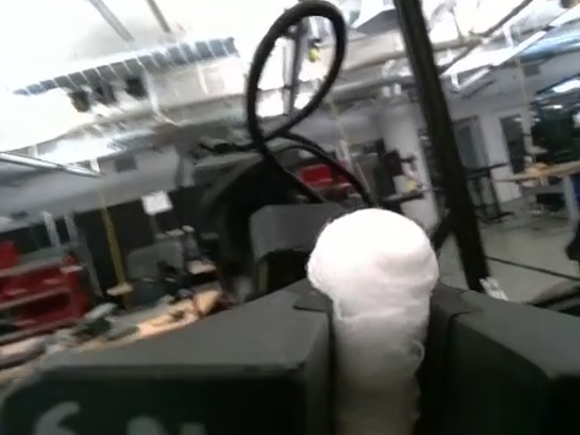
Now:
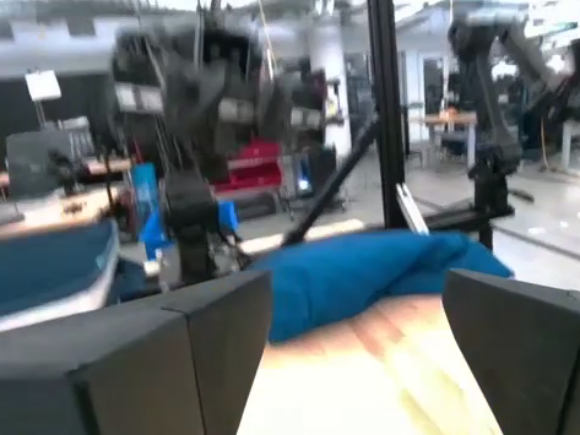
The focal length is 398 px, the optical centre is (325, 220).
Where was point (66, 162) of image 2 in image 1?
[172, 271]
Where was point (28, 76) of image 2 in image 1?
[144, 197]
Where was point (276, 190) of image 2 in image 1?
hidden
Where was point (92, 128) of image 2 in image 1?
[196, 233]
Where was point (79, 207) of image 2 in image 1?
[182, 315]
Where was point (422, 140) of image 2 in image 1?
[513, 198]
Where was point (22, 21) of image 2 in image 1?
[142, 152]
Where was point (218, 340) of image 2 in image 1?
on the gripper
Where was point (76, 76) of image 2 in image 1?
[186, 188]
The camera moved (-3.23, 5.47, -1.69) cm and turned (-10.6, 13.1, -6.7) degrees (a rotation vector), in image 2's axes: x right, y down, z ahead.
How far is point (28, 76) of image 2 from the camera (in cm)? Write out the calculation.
Match in image 1: (144, 197)
Lens distortion: small
Without the rotation = (144, 197) rotated by (10.6, -13.1, 6.7) degrees = (19, 81)
Shift in x = 19 − 28 = -9 px, too small to triangulate
Estimated depth ≈ 377.5 cm
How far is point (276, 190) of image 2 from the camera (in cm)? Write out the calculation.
Match in image 1: hidden, so can't triangulate
Estimated depth ≈ 378.5 cm
